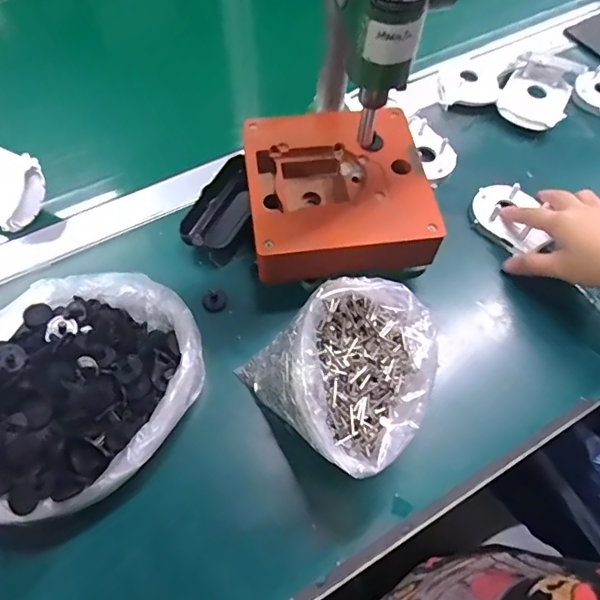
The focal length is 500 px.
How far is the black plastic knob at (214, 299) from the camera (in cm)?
44.7
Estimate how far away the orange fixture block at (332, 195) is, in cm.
45.8
